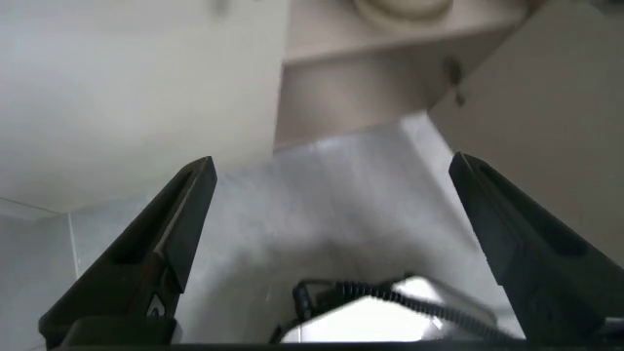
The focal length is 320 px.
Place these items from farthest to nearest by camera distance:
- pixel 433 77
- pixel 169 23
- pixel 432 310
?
1. pixel 433 77
2. pixel 432 310
3. pixel 169 23

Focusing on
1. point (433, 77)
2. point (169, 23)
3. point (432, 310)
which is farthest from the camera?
point (433, 77)

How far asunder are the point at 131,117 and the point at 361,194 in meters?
0.550

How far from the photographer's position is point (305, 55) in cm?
36.4

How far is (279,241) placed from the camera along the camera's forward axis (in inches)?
27.87

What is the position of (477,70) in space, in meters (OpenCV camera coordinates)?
(0.310, -0.204, 0.592)

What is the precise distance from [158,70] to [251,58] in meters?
0.086

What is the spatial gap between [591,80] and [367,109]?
0.384m

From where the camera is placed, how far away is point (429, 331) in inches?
19.47

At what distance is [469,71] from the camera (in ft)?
2.010

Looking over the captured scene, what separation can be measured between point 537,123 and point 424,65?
28.4 centimetres

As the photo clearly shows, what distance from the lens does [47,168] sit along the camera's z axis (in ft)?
1.288

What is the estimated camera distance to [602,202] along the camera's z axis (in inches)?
19.18

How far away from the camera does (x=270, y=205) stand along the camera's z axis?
2.389ft

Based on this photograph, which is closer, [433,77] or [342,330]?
[342,330]

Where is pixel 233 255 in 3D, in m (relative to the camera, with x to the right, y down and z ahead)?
(-0.165, 0.162, 0.677)

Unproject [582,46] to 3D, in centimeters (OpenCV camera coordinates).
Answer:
(37.0, -18.2, 43.1)

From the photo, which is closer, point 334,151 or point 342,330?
point 342,330

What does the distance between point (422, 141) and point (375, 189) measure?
7.83 inches

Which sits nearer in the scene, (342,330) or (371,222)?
(342,330)

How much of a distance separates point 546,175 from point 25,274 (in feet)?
2.869

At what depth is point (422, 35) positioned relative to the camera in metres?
0.411

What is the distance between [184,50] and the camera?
0.273m
